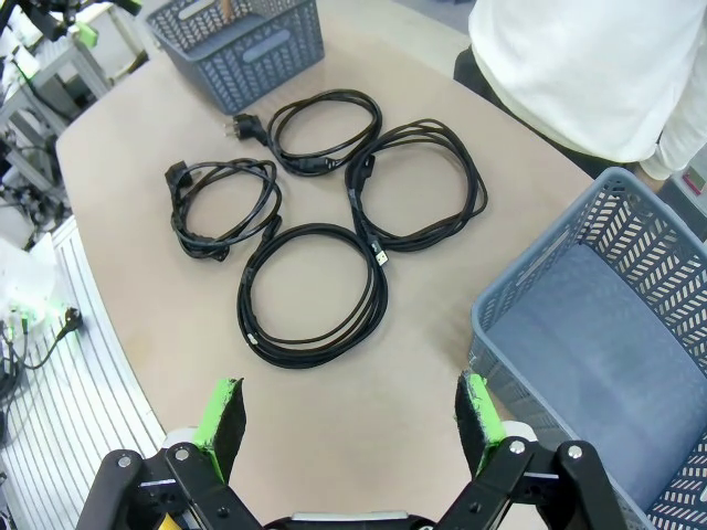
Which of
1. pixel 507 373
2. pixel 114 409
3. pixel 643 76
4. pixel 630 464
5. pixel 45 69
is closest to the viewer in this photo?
pixel 507 373

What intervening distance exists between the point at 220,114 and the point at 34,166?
5.289 ft

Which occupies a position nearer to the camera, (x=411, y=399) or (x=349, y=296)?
(x=411, y=399)

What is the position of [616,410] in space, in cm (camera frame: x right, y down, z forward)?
(27.2, 14.1, 33.2)

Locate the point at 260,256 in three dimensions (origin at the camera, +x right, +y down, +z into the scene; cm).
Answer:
(-10.9, -2.0, 45.5)

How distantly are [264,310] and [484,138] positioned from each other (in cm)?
35.7

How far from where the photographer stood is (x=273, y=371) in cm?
41.0

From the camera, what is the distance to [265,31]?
0.492 meters

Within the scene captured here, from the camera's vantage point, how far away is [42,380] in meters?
0.603

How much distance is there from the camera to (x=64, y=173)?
61.1cm

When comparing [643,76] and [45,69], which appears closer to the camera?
[643,76]

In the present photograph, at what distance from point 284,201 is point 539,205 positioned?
1.039ft

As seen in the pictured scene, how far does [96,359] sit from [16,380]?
245 mm

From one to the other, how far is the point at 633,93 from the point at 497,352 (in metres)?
0.386

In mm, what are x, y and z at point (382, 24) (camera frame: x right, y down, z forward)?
(153, -1308, 1809)

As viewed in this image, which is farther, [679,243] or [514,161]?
[514,161]

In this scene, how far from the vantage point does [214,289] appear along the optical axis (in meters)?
0.460

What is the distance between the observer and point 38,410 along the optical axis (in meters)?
0.579

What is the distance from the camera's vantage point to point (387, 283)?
1.370ft

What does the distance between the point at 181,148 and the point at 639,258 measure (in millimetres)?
640

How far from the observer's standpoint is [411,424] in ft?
1.208

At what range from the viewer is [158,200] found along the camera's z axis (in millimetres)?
533

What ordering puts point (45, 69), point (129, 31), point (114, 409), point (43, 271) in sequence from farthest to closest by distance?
point (129, 31) → point (45, 69) → point (43, 271) → point (114, 409)
